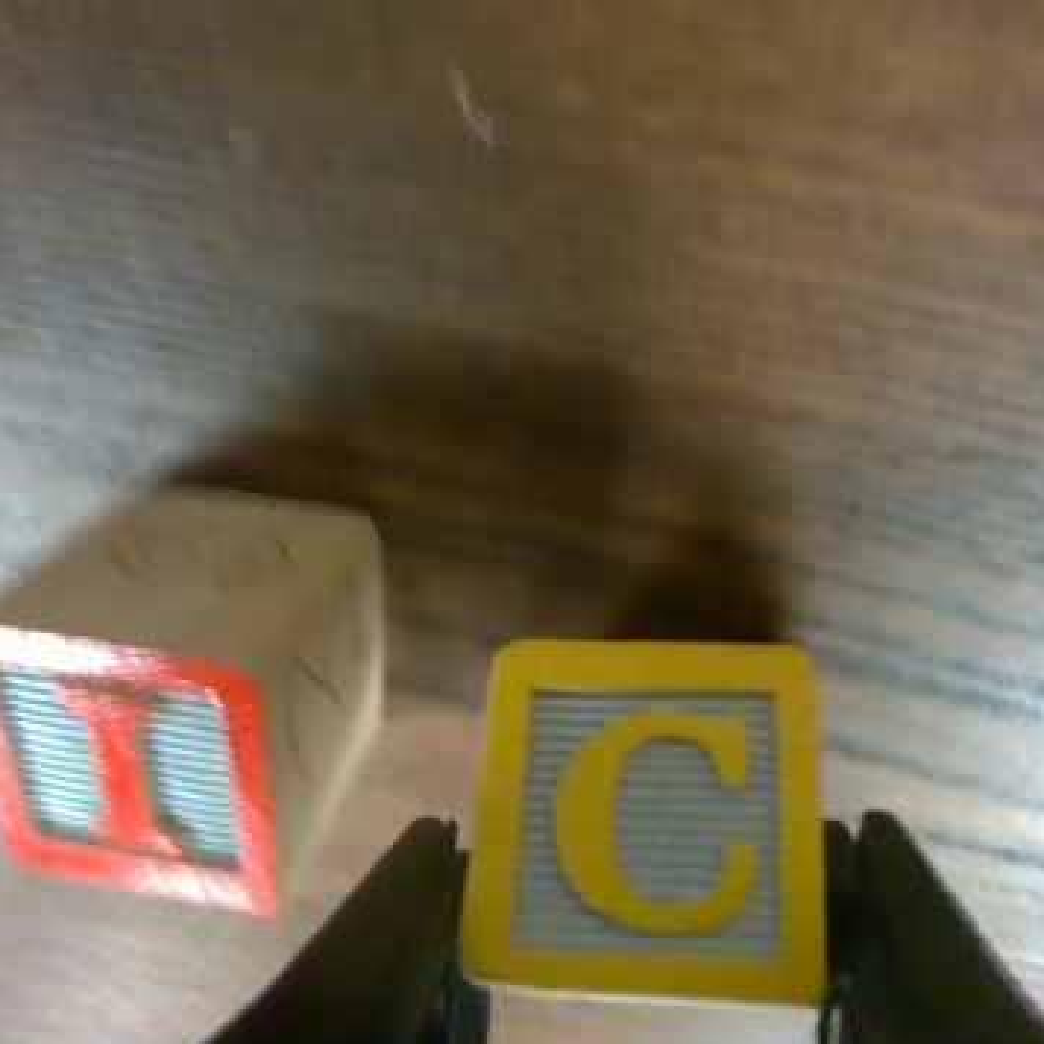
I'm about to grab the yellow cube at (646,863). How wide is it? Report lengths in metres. Roughly 0.029 metres
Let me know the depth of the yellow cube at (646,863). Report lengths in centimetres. Roughly 8.0 centimetres
